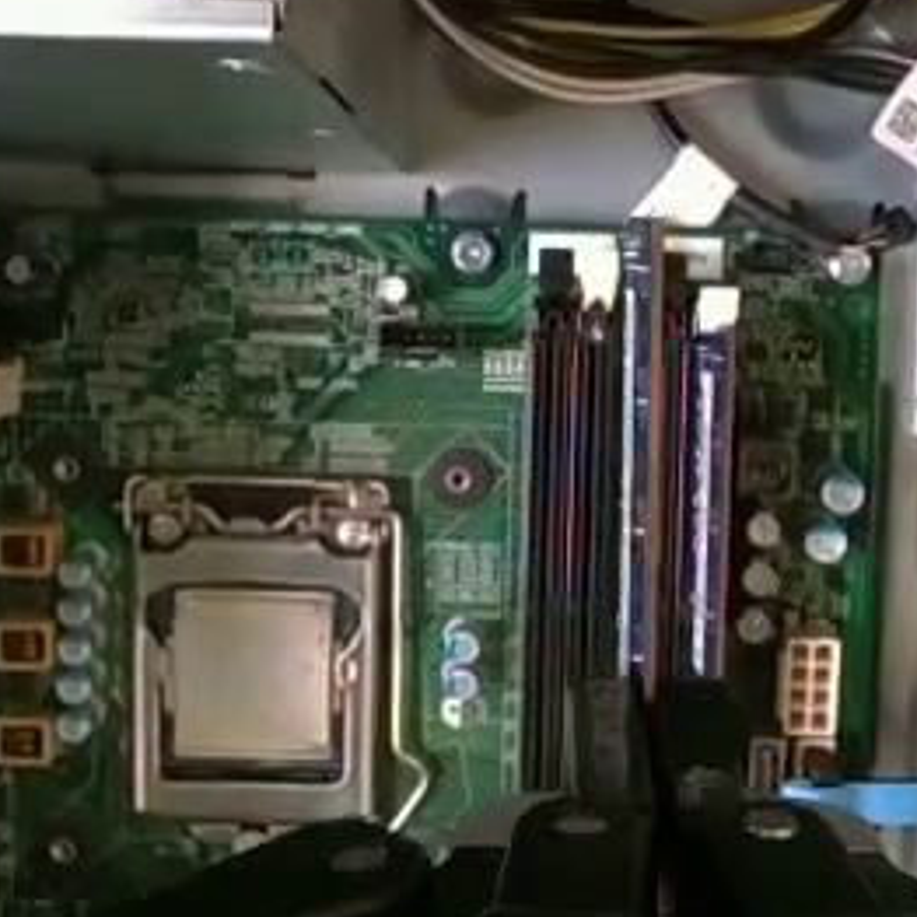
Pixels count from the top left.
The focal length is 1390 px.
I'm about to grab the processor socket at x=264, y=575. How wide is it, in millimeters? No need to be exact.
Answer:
Approximately 49 millimeters.
